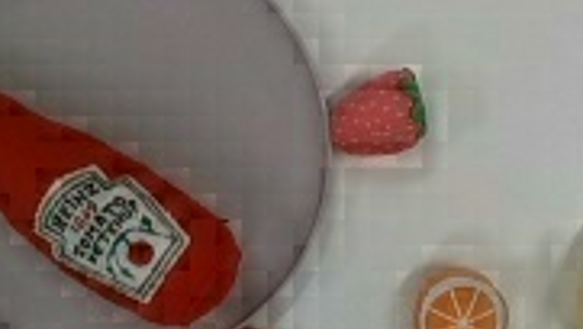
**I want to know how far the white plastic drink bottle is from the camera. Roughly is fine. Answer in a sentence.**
The camera can't see the white plastic drink bottle from here.

**How far is pixel (407, 43) from where the picture was taken? Roughly is fine. Answer in a sentence.**
Relative to the camera, pixel (407, 43) sits at a depth of 566 millimeters.

